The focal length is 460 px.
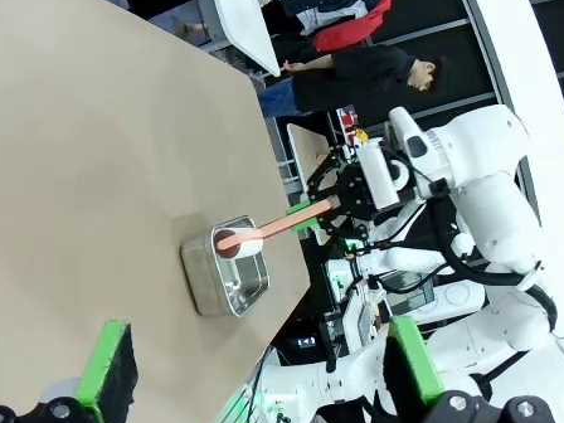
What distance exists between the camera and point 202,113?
2.638 feet

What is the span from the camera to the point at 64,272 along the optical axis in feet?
1.256

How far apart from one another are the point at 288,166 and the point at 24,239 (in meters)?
1.692

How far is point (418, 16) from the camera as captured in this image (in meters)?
4.041

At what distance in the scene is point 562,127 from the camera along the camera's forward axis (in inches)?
143.55

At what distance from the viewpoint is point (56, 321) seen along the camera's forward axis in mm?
355

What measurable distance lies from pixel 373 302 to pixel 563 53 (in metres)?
3.061

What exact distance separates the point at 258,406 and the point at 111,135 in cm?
76.0

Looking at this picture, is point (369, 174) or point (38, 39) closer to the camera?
point (38, 39)

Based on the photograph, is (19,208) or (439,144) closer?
(19,208)

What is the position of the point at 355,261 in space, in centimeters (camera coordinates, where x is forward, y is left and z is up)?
(215.2, -35.2, -23.7)

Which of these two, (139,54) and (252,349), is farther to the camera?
(252,349)

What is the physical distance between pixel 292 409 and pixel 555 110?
12.718 feet

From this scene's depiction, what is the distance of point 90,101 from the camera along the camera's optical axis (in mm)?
485

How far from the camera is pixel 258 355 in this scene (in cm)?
75.8

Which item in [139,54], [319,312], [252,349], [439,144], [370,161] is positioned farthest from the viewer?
[319,312]

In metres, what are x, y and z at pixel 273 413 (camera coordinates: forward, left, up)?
(1.041, 0.015, -0.492)

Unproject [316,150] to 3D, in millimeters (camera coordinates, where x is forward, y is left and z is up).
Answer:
(2522, -194, 338)

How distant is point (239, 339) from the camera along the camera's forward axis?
704 mm

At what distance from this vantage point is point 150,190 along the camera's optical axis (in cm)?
56.8

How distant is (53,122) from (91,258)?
143 mm

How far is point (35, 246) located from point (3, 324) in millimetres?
80

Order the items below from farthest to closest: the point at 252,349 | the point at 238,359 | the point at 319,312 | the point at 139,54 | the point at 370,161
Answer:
the point at 319,312 → the point at 252,349 → the point at 238,359 → the point at 139,54 → the point at 370,161
